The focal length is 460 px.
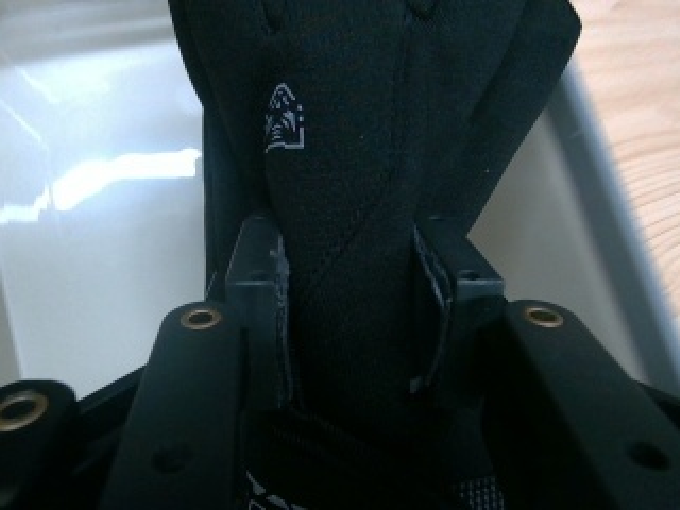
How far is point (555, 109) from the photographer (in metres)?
0.24

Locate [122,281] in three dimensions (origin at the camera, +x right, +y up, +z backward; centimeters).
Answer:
(-8.3, -1.0, -17.0)

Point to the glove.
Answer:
(372,160)

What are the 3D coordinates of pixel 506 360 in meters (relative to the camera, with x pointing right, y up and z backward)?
(0.025, -0.016, -0.071)

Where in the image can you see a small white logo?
[283,120]

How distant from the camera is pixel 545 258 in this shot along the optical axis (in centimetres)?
22.2

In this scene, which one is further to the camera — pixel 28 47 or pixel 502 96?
pixel 28 47

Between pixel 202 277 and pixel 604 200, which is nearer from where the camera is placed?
pixel 202 277

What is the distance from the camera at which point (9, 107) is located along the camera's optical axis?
170 mm

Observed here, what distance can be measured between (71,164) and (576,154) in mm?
233

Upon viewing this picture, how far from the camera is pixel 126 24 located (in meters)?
0.19

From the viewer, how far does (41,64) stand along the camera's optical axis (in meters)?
0.18

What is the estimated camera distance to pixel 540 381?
62 millimetres

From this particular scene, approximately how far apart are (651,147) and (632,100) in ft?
0.09

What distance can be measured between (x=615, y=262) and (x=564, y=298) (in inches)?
1.39

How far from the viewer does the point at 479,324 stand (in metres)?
0.08

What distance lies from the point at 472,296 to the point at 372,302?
0.060ft

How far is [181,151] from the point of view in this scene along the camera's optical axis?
0.607ft

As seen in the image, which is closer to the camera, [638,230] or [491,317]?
[491,317]
